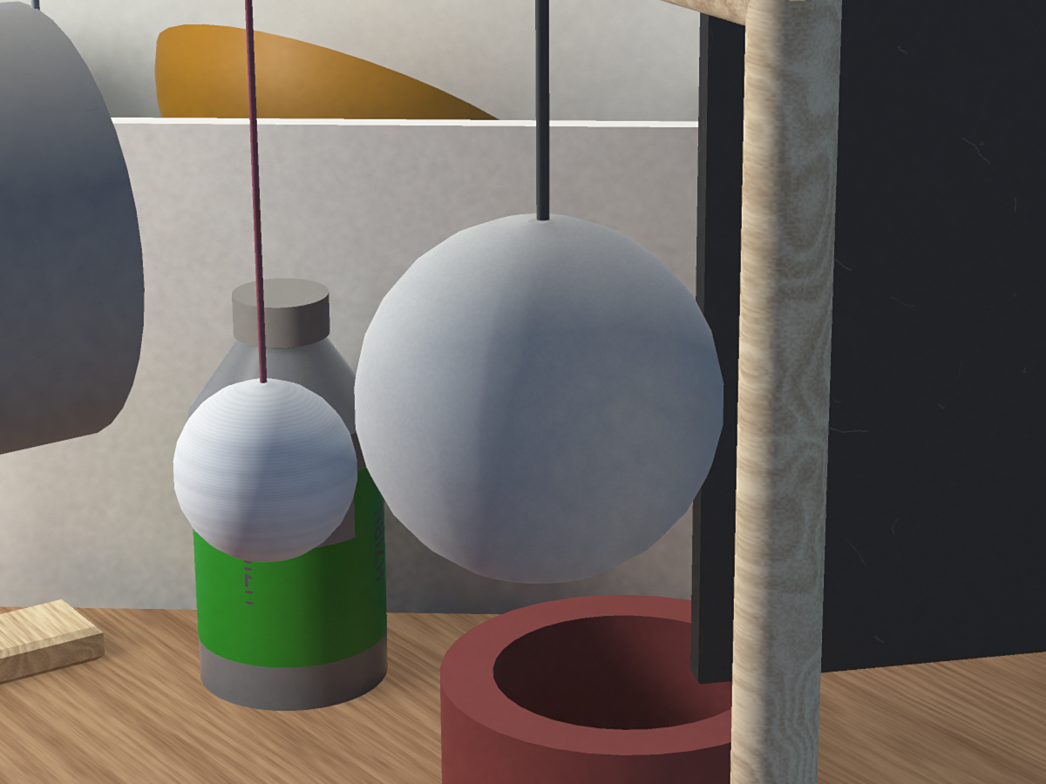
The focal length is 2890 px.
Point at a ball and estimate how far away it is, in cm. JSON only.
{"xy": [265, 470], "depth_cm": 60.7}
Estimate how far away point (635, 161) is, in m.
0.92
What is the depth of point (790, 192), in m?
0.44
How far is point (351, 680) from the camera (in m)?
0.91
